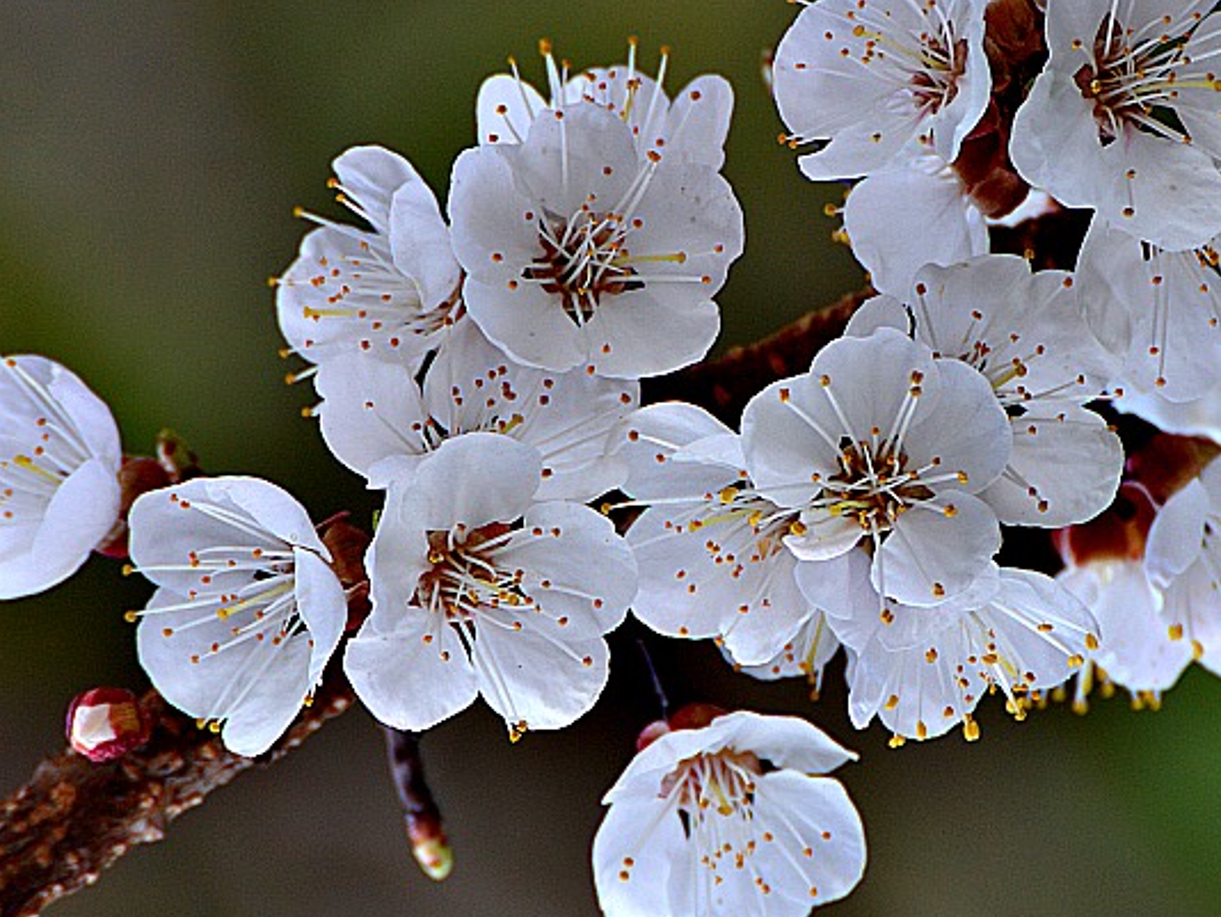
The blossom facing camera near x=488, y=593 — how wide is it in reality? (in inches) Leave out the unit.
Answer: 0.9
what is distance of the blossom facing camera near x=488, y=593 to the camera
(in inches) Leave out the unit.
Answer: 6.8
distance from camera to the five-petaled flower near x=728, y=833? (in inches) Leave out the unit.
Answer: 7.6
